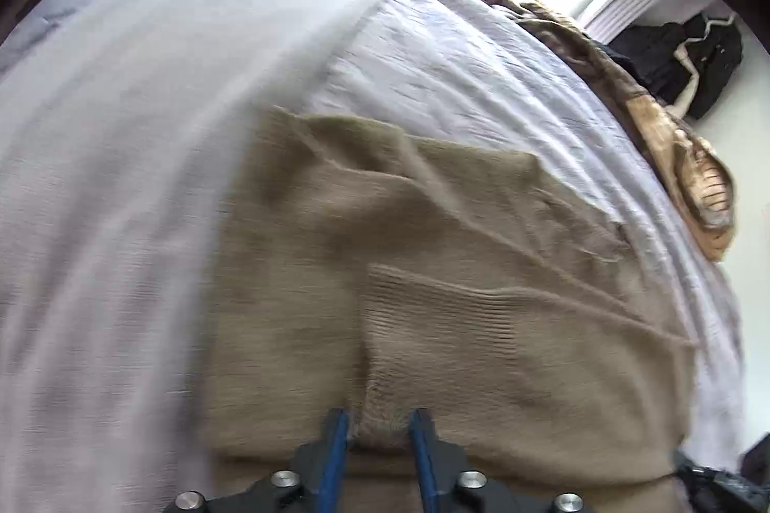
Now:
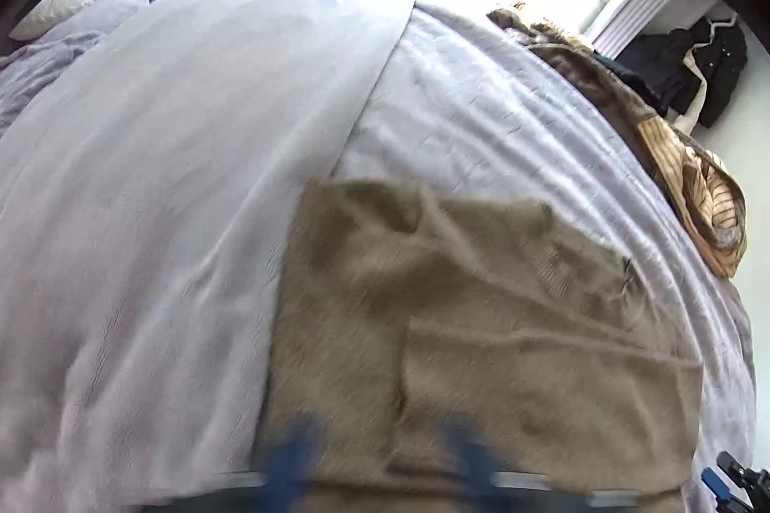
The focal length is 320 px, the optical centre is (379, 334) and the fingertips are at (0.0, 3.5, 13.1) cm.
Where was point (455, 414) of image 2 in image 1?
[430, 381]
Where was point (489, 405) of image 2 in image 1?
[472, 371]
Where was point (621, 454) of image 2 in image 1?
[620, 435]
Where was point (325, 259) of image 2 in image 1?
[278, 195]
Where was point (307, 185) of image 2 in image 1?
[264, 116]
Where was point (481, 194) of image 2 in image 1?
[461, 141]
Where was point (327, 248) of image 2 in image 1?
[281, 183]
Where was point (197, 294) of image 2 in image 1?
[130, 235]
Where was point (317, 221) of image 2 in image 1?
[271, 153]
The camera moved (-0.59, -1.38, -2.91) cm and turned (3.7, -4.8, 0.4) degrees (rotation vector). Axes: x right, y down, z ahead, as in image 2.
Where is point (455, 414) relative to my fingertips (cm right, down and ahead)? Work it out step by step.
Match in image 1: (430, 381)
Lens distortion: too large to triangulate
Depth: about 15.8 cm
Right of the camera: about 3.9 cm
Down from the camera: about 4.1 cm
From the fingertips = (right, down, depth) - fingertips = (3.9, 4.1, 15.8) - (0.0, 3.5, 13.1) = (3.9, 0.6, 2.7) cm
Would closing now pinch that exact spot? no
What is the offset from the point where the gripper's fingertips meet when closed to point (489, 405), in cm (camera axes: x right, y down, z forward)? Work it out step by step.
Match in image 1: (472, 371)
Lens distortion: too large to triangulate
Depth: about 16.4 cm
Right of the camera: about 6.0 cm
Down from the camera: about 3.9 cm
From the fingertips = (right, down, depth) - fingertips = (6.0, 3.9, 16.4) - (0.0, 3.5, 13.1) = (6.0, 0.4, 3.3) cm
Would closing now pinch that exact spot? no
